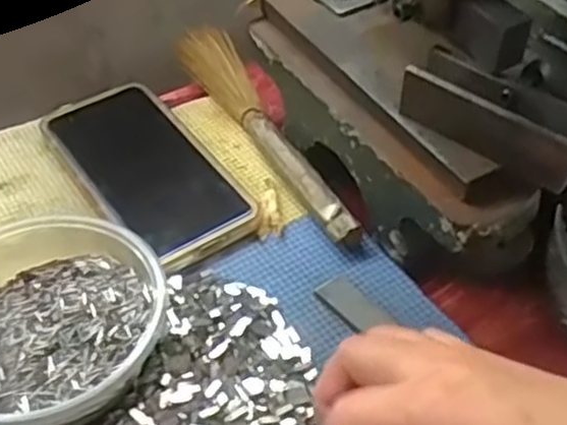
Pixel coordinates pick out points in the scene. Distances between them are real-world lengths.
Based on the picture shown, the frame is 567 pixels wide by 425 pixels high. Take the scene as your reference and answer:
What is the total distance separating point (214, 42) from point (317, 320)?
248mm

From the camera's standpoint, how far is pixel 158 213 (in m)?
0.426

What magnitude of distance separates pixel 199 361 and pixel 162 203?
11.3 centimetres

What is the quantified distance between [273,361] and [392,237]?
0.325ft

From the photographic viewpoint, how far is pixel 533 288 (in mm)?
408

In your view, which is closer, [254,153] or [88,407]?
[88,407]

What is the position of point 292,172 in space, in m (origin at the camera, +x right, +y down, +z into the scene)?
(0.005, -0.024, 0.443)

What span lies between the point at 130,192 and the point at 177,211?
0.031 metres

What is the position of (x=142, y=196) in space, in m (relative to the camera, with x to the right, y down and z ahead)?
(-0.083, -0.009, 0.433)

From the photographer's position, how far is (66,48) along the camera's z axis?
25.16 inches

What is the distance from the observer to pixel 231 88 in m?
0.504

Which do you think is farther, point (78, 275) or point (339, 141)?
point (339, 141)

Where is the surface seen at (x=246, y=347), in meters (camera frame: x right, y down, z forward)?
(-0.018, 0.066, 0.360)

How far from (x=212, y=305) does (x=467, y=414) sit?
0.166 metres

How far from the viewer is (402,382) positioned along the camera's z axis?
0.274 m

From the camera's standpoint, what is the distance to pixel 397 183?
379 millimetres

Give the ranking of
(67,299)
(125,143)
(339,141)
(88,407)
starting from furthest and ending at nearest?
(125,143) → (339,141) → (67,299) → (88,407)

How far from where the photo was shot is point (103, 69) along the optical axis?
0.660 metres

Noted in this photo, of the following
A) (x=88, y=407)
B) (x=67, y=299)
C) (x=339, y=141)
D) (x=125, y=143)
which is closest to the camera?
(x=88, y=407)

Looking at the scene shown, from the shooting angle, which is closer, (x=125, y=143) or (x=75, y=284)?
(x=75, y=284)

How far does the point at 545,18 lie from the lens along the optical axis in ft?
1.410

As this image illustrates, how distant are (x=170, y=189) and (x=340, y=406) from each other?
196mm

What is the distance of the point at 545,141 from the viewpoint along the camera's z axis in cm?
33.0
